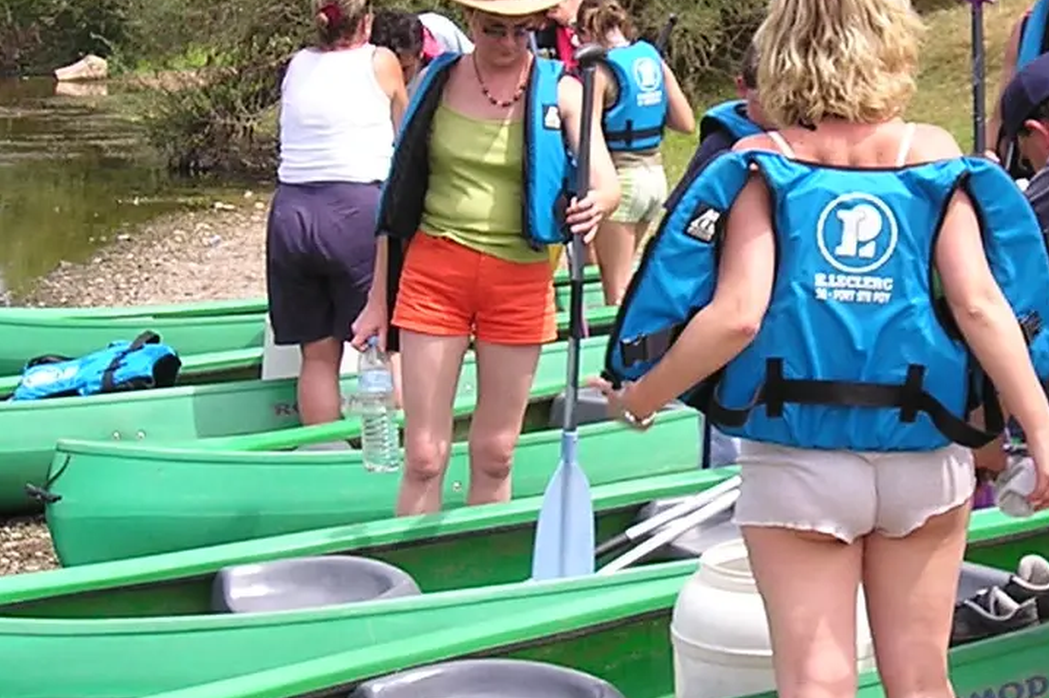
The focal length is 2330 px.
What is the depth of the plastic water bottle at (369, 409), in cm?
694.9
